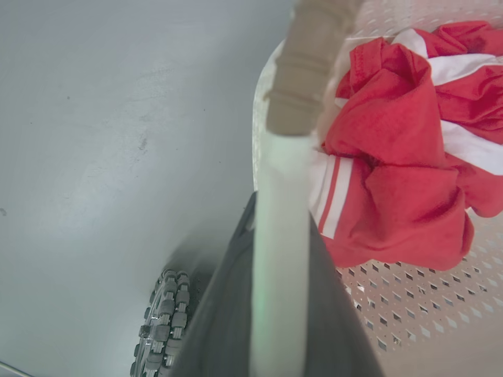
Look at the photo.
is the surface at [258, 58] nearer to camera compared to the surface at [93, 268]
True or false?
True
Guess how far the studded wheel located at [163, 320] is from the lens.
~36.2 centimetres
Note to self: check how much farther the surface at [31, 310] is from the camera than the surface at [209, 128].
~7.6 centimetres
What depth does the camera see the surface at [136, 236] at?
~46.0 centimetres
